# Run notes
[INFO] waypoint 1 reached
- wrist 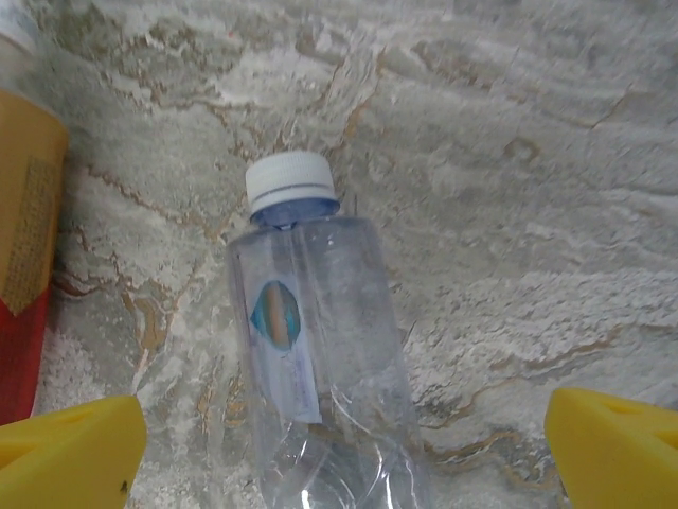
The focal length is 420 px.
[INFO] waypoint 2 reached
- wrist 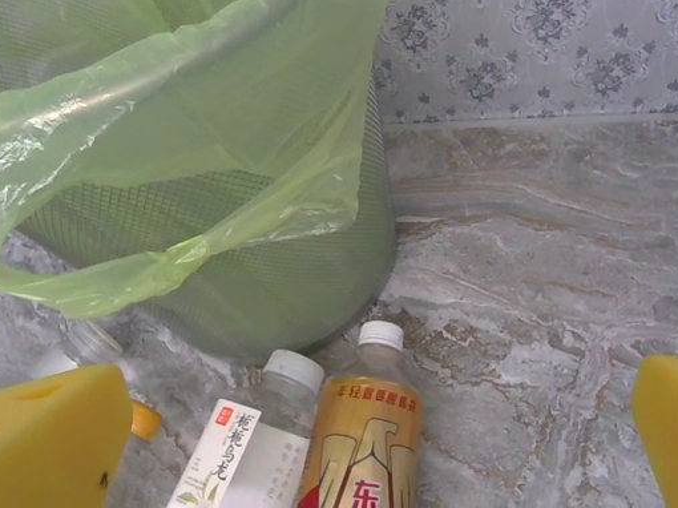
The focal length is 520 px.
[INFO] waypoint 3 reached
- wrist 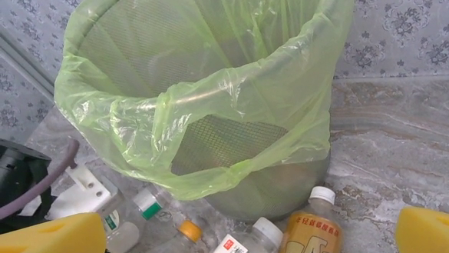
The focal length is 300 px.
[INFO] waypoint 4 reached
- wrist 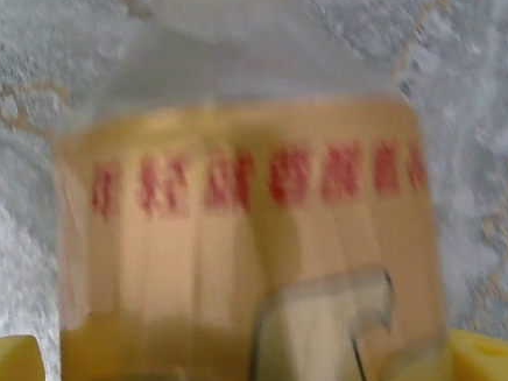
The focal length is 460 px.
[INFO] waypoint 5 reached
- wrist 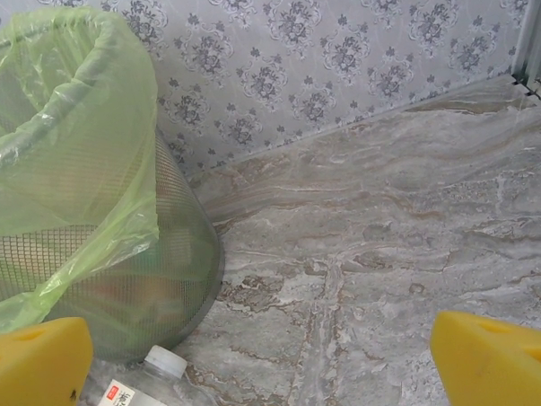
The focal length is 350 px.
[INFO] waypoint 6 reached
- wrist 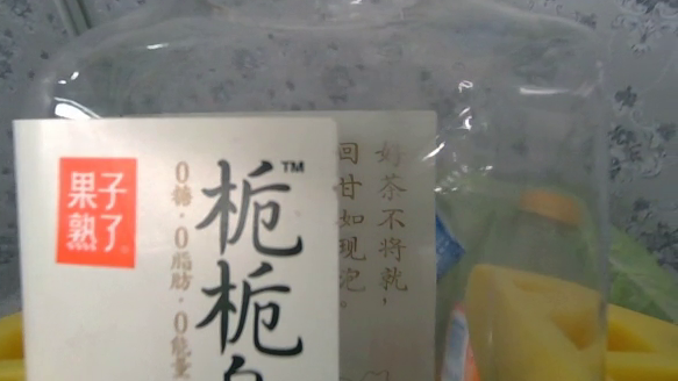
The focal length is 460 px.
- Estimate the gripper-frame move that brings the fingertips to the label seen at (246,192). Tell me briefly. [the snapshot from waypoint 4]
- Estimate: 0.002 m right, 0.046 m up and 0.018 m back.
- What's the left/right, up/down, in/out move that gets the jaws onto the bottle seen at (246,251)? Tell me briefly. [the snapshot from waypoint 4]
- 0.002 m right, 0.040 m up and 0.021 m back, gripper frame.
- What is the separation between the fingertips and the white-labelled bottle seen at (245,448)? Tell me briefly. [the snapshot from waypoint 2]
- Looks like 0.263 m.
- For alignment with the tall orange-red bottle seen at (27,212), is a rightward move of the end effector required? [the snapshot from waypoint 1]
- No
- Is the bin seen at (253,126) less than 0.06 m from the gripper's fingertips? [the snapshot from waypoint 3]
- No
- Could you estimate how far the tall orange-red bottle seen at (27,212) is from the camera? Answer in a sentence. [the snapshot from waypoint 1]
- I'd say 0.151 m.
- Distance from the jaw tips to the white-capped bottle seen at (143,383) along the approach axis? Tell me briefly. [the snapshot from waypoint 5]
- About 0.182 m along the axis.
